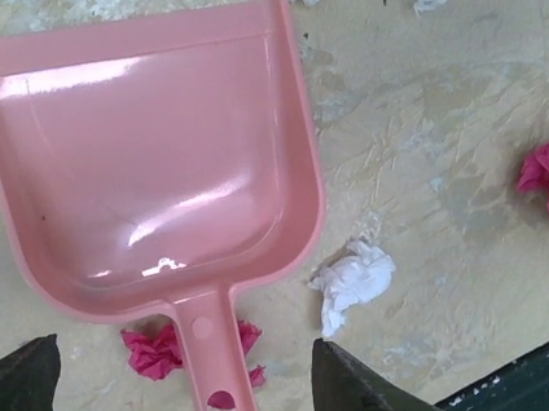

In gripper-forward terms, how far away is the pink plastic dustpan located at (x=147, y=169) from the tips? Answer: 126 mm.
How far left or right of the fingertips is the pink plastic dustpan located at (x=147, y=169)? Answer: 23 mm to the left.
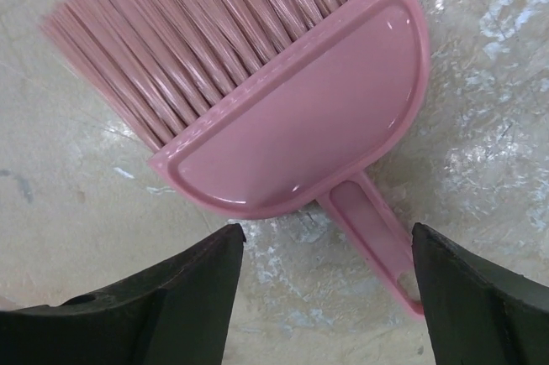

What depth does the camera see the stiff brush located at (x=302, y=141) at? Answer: 145 mm.
